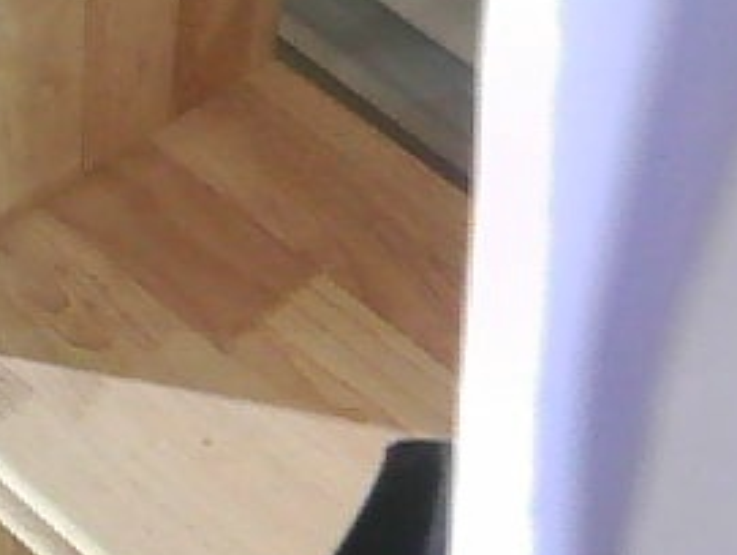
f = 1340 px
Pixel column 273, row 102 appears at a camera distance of 0.784 meters.
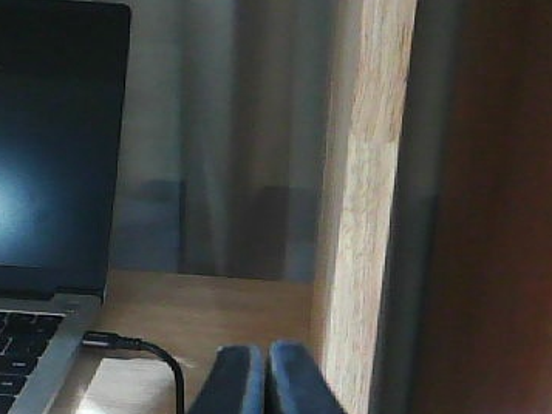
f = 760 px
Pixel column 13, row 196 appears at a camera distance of 0.544 meters.
